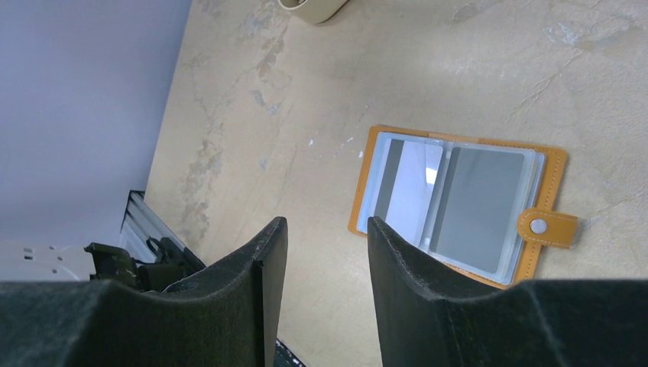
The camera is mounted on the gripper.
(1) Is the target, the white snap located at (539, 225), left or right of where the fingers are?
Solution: right
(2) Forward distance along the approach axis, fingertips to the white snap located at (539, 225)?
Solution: Looks like 0.026 m.
